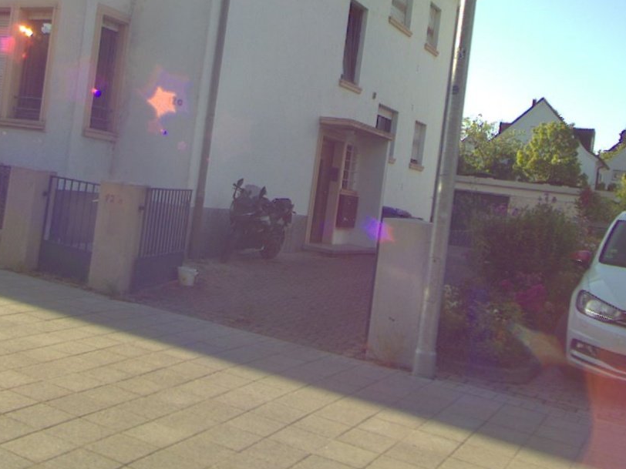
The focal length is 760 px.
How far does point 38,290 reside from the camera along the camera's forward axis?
25.5ft

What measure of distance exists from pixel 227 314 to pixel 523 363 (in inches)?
114

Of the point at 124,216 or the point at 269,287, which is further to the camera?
the point at 269,287

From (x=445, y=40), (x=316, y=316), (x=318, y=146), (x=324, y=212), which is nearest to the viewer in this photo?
(x=316, y=316)

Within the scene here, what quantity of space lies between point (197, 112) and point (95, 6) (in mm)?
2189

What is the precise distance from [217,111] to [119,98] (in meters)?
1.62

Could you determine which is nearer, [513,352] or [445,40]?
[513,352]

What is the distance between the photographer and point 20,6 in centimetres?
1141

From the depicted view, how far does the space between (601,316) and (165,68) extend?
7.26m

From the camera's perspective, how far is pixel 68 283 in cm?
846

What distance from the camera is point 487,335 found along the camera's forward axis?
7.08 metres

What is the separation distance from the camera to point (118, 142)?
38.8ft

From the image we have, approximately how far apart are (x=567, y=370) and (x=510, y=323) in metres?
0.75

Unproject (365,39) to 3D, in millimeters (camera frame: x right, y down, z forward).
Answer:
(1112, -4035, 16324)

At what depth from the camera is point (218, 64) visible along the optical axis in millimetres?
11302

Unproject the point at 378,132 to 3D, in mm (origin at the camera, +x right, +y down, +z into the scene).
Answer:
(1331, -2043, 15919)

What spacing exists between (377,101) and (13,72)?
857cm

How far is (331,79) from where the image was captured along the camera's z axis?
49.5 ft

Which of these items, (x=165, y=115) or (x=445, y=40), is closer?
(x=165, y=115)

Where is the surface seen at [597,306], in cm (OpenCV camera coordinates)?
(244, 59, 695)

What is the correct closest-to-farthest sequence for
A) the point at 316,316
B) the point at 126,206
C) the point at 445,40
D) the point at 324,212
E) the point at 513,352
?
the point at 513,352
the point at 126,206
the point at 316,316
the point at 324,212
the point at 445,40

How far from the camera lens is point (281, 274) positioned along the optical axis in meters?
11.6

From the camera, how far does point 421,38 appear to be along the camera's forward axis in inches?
764
